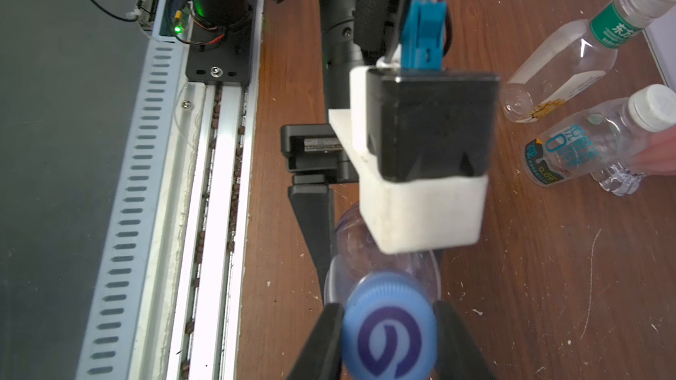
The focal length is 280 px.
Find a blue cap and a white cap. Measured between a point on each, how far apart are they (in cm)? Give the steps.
Blue cap: pixel (389, 344), depth ≈ 7.9 cm
White cap: pixel (654, 104), depth ≈ 26.2 cm
Offset in the image plane ≈ 27.6 cm
Depth offset = 26.2 − 7.9 = 18.3 cm
Straight-line distance = √(offset in the image plane² + depth offset²) = √(27.6² + 18.3²) = 33.1 cm
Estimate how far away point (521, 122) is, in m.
0.442
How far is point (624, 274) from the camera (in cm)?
40.2
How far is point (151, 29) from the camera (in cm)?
35.0
